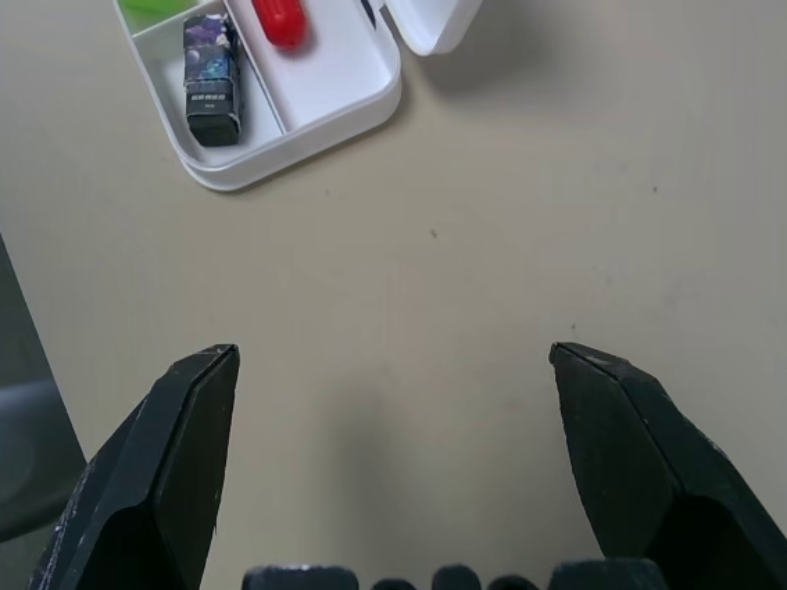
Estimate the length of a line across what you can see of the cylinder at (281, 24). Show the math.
Real span ≈ 1.6 cm
Endpoints: (261, 24), (306, 24)
Span in the image = 306 − 261 = 45 px
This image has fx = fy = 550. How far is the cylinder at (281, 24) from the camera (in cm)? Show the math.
Distance = focal length × real span / span in the image = 550 × 1.6 / 45 = 19.6 cm
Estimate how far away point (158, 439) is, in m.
0.085
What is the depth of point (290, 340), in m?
0.187
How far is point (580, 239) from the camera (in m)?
0.185
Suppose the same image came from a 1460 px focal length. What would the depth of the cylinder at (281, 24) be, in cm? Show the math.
Distance = focal length × real span / span in the image = 1460 × 1.6 / 45 = 51.9 cm
